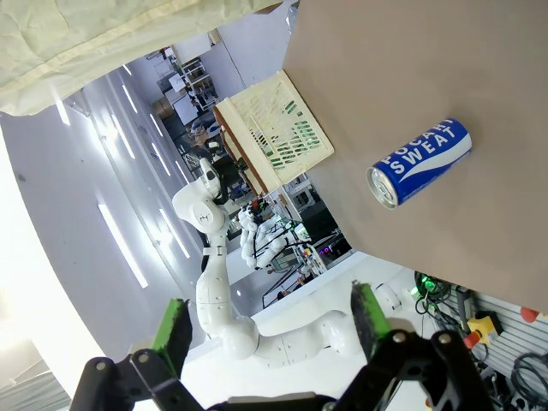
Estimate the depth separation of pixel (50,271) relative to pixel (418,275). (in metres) 0.98 meters
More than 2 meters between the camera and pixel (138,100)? yes
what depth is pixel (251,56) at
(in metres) 3.48 meters
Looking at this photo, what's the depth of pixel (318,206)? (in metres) 3.73 meters
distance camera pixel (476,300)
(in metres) 0.70 meters
